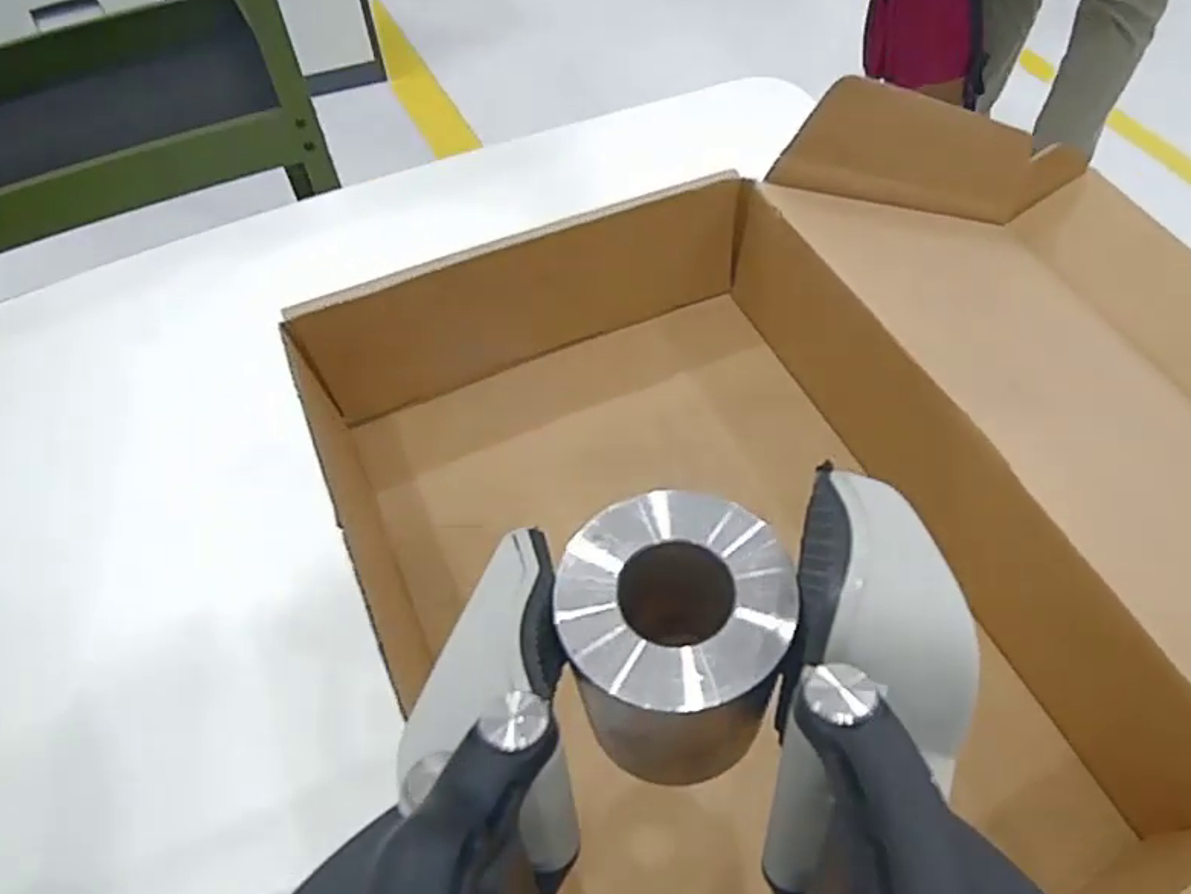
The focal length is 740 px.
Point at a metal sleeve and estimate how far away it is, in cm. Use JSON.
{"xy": [603, 647], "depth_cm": 10.8}
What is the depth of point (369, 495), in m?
0.315
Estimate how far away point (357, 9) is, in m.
1.617
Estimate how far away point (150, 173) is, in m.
0.712
